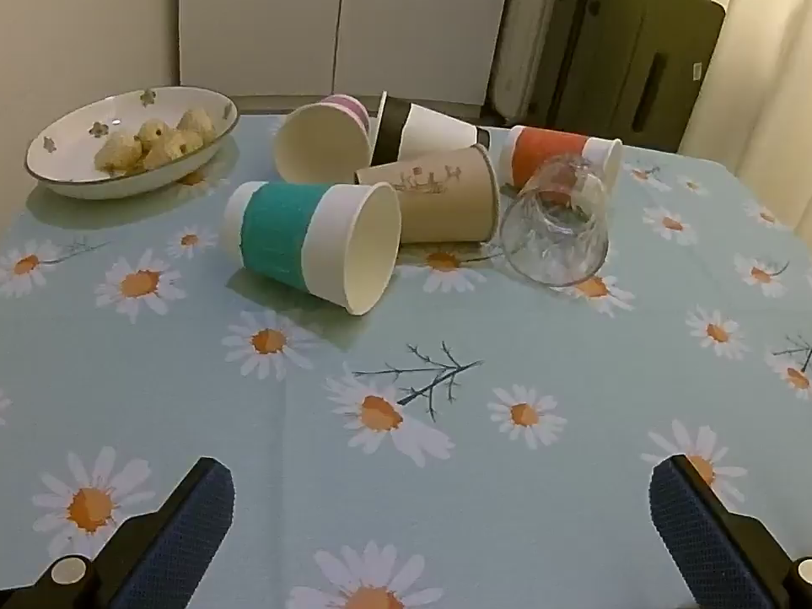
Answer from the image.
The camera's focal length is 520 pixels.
Operator: To find the teal-banded paper cup near <323, 239> in the image after spotting the kraft cup near <449, 193>, should I look right or left?
Robot: left
Operator: To list the teal-banded paper cup near <323, 239> after the kraft cup near <449, 193> when naming things across the image from one edge to the other, which edge, right or left, do you begin at?
Robot: right
